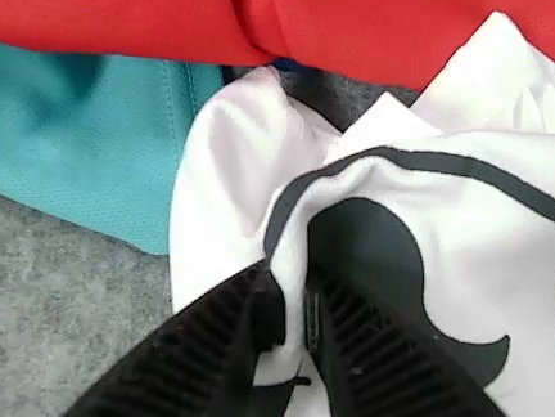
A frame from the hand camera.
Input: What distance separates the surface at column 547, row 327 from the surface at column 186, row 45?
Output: Roughly 11.3 centimeters.
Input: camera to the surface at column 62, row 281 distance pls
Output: Roughly 17.6 centimeters.
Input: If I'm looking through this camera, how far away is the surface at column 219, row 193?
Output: Roughly 13.6 centimeters.
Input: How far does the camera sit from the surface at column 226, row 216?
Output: Roughly 13.6 centimeters.
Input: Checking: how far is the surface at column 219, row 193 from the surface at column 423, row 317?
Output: Roughly 6.0 centimeters.
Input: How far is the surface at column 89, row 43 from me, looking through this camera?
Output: Roughly 13.1 centimeters.
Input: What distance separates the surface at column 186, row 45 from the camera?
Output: Roughly 13.4 centimeters.
